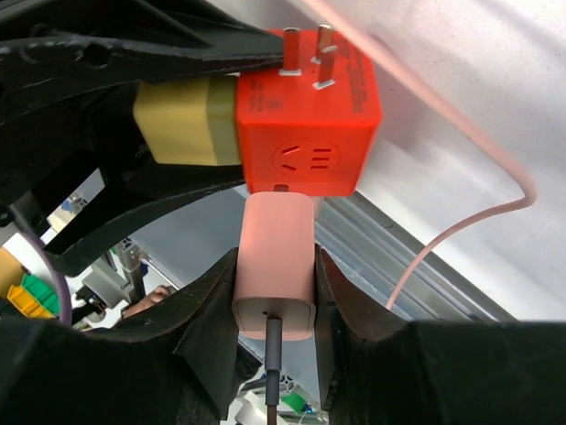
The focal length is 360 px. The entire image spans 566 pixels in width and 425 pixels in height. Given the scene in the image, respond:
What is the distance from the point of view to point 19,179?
0.142 metres

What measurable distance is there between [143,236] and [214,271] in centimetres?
58.6

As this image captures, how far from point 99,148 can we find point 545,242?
0.239m

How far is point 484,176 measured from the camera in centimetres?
18.7

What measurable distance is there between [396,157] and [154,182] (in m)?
0.139

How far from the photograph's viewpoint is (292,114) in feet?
0.470

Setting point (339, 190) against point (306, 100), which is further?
point (339, 190)

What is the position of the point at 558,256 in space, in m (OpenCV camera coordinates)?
(0.150, 0.024, 0.191)

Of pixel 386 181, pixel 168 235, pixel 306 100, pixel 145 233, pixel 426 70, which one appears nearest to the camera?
pixel 306 100

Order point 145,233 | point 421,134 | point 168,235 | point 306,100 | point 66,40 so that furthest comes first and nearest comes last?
point 145,233 > point 168,235 > point 421,134 > point 306,100 > point 66,40

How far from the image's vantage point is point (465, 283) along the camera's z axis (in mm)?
250

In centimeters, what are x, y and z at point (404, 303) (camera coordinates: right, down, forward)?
(10.3, 7.7, 30.3)

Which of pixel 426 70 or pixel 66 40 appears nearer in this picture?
pixel 66 40

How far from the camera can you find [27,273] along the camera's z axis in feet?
6.426

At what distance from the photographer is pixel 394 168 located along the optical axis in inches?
8.68

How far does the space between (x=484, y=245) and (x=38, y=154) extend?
238 millimetres

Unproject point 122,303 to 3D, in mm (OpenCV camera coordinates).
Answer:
(-416, 235, 934)

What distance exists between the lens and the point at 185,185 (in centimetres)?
19.1

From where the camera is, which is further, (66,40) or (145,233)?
(145,233)

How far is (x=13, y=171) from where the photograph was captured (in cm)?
13.8

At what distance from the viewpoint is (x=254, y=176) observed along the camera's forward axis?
0.171 metres

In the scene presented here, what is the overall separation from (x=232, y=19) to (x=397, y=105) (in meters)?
0.096

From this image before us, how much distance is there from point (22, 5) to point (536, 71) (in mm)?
190
